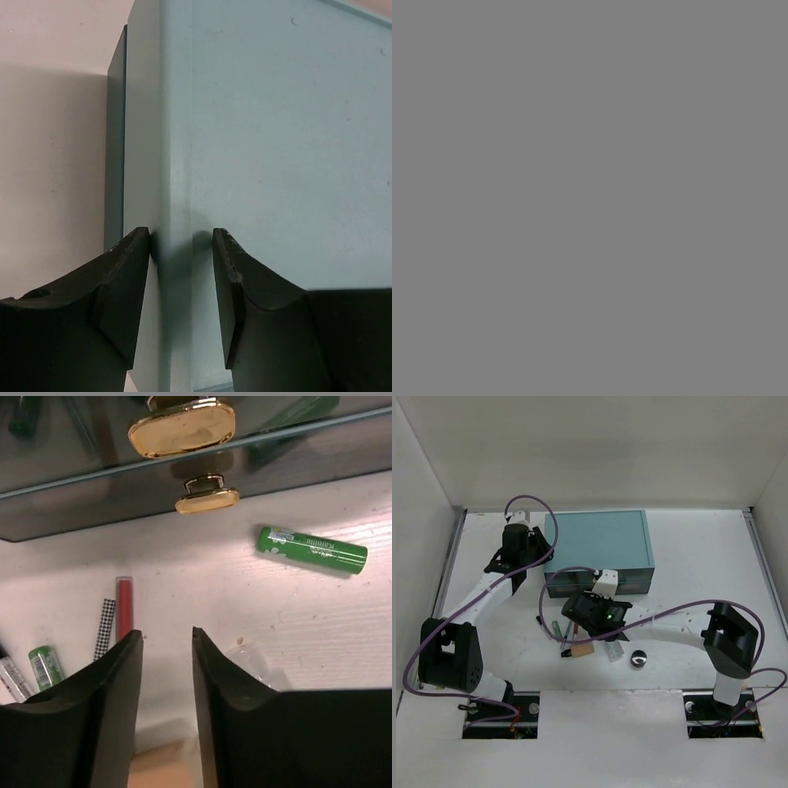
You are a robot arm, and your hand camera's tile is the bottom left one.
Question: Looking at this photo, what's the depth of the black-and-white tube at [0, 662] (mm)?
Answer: 247 millimeters

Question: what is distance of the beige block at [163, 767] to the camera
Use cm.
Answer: 20.4 centimeters

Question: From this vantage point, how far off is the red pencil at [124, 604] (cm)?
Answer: 23.7 centimeters

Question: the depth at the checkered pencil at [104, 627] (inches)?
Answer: 9.6 inches

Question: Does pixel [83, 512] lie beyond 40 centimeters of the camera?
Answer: no

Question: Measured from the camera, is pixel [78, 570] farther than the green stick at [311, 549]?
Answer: yes

